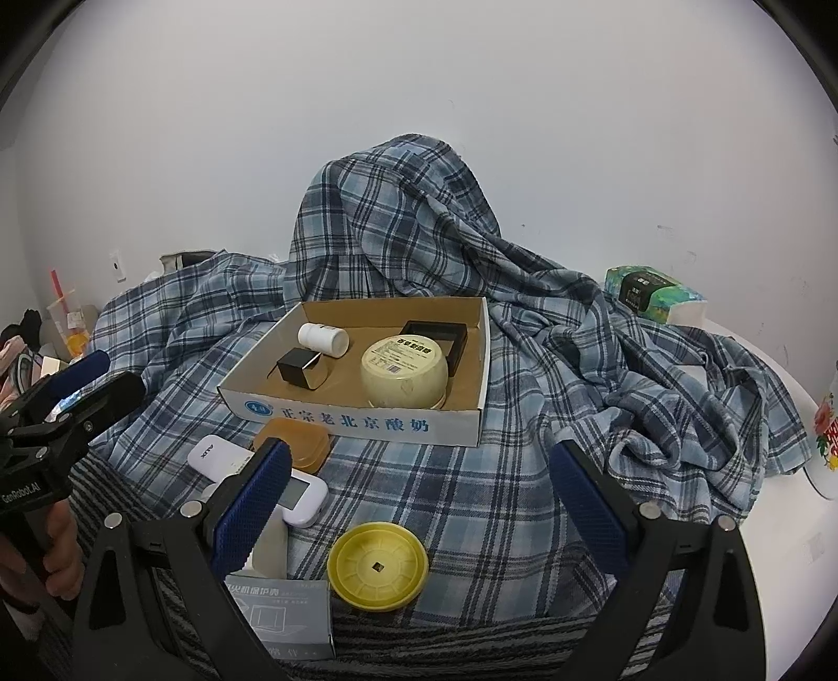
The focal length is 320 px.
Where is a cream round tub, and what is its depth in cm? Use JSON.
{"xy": [405, 377], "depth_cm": 23.7}
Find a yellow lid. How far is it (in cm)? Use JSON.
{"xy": [378, 566], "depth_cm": 15.6}
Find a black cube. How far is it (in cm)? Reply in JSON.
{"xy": [299, 368], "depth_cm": 29.6}
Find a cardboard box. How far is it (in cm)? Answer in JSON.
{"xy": [474, 419], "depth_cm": 21.6}
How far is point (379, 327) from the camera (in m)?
0.401
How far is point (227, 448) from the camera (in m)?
0.228
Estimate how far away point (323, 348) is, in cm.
34.6
